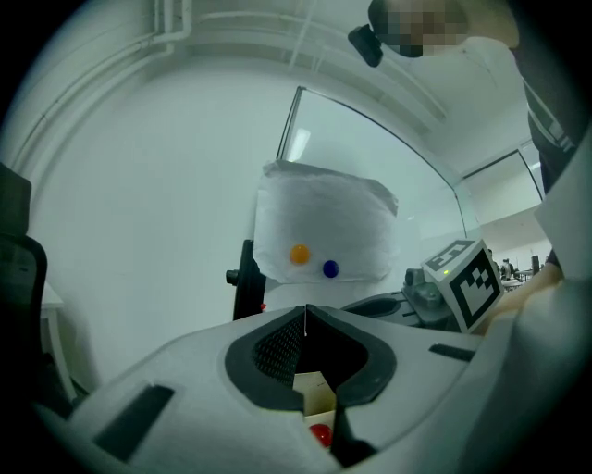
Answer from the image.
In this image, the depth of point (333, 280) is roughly 23.0 cm.
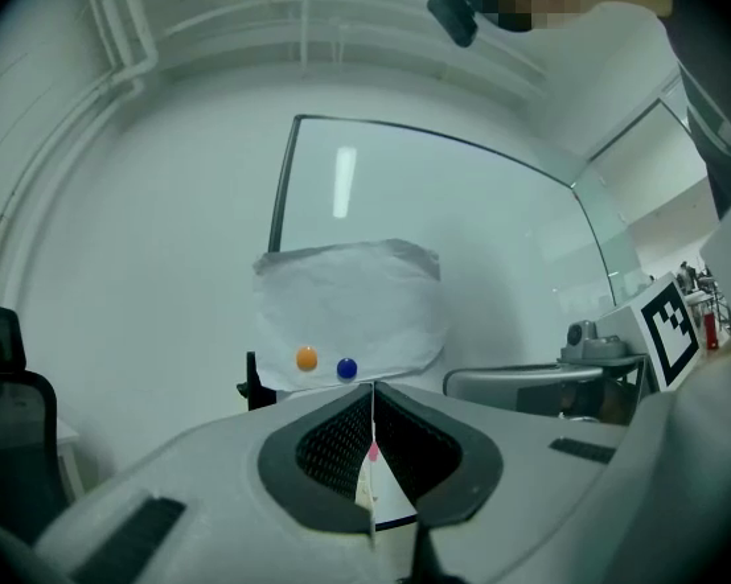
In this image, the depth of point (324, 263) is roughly 29.8 cm.
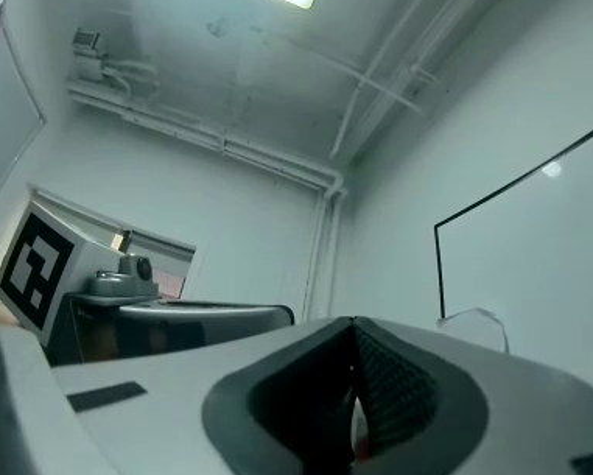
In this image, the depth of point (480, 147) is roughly 107.1 cm.
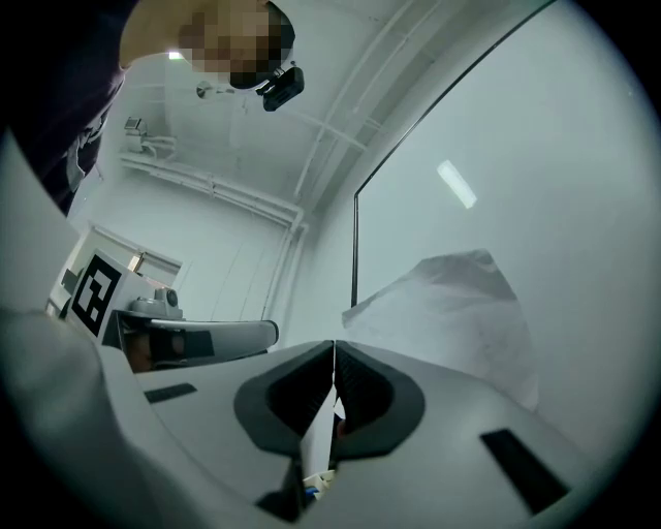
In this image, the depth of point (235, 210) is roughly 201.6 cm.
